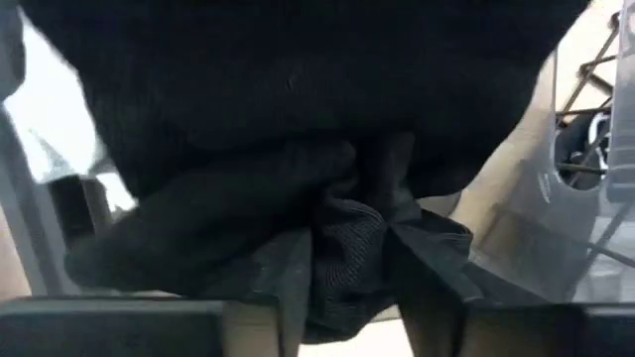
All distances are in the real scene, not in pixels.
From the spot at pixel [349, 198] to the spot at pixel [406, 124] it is 2.6 cm.
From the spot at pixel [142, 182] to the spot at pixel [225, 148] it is 2.7 cm.
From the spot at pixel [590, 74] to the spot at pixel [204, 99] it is 17.9 cm.
